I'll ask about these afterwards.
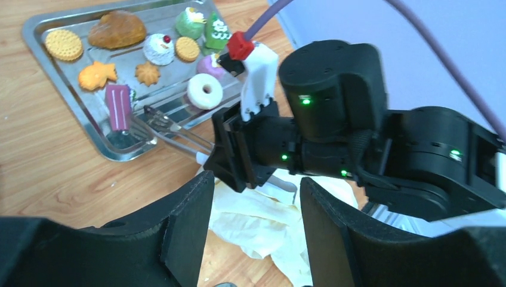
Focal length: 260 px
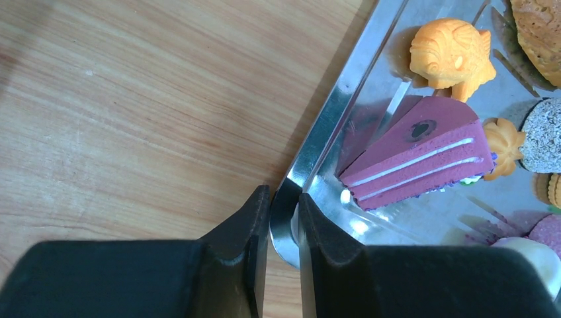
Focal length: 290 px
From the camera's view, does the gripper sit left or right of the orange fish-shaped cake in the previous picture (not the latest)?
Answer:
right
